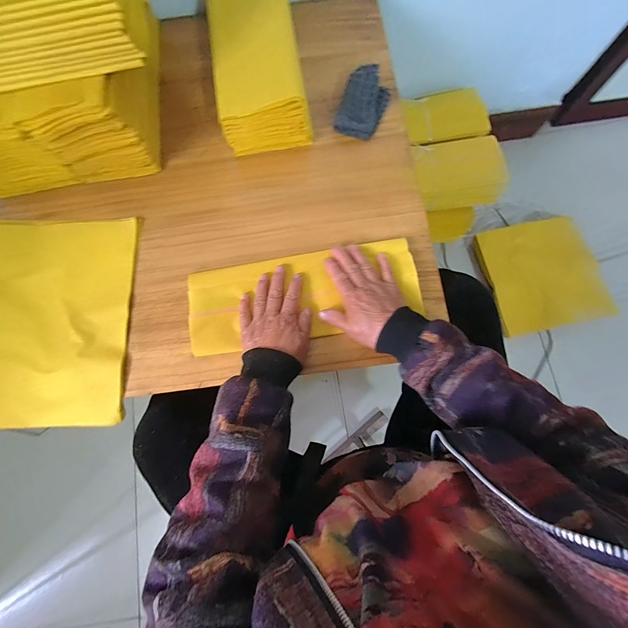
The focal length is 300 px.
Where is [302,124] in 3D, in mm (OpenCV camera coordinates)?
(-17, -283, 444)

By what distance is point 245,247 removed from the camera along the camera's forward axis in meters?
0.449

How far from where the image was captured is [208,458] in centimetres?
30.2

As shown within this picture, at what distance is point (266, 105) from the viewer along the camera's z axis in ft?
1.347

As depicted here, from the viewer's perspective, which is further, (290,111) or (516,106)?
(516,106)

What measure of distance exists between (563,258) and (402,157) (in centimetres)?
68.1

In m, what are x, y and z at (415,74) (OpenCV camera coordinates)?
(0.364, -0.856, 1.065)

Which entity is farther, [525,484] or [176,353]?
[176,353]

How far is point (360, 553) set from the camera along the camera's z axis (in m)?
0.214

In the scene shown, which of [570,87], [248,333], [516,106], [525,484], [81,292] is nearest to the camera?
[525,484]

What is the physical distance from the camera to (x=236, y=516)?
0.875 feet

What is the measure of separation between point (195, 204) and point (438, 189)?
0.535 metres

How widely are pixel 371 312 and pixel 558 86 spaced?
0.987 meters

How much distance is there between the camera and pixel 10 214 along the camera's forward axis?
469 millimetres

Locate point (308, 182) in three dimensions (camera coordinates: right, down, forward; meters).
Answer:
(-0.009, -0.207, 0.469)

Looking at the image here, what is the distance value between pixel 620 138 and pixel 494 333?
1084 mm

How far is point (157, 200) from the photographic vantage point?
0.471 metres

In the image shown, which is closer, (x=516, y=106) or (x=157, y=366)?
(x=157, y=366)

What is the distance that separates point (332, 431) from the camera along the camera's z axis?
0.818 metres

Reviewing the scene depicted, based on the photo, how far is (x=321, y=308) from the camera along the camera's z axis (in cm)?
41.3

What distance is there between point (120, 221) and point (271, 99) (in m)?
0.288

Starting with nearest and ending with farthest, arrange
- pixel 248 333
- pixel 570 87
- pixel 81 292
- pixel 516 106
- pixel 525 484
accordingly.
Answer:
pixel 525 484 → pixel 248 333 → pixel 81 292 → pixel 570 87 → pixel 516 106

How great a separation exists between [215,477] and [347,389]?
1.963 ft
